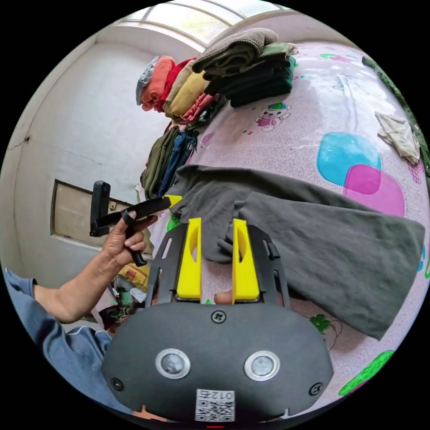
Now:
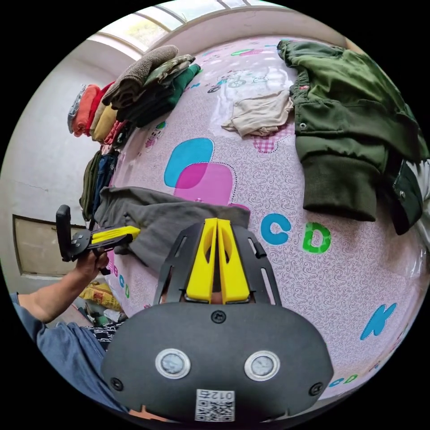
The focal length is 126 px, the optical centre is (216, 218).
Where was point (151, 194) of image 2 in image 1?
[309, 186]
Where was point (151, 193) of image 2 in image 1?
[308, 185]
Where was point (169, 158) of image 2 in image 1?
[318, 145]
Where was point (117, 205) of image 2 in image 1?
[210, 189]
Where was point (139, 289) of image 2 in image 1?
hidden
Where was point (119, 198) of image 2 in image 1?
[216, 181]
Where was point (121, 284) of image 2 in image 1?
hidden
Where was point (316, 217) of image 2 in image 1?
out of view
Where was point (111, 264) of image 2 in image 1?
hidden
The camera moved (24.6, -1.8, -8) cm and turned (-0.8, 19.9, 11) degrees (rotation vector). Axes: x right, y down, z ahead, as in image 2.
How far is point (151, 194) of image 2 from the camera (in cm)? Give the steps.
Match in image 1: (309, 186)
Lens distortion: too large to triangulate
Depth ~ 29.7 cm
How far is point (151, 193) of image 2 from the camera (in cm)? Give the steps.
Match in image 1: (308, 185)
Lens distortion: too large to triangulate
Depth ~ 29.7 cm
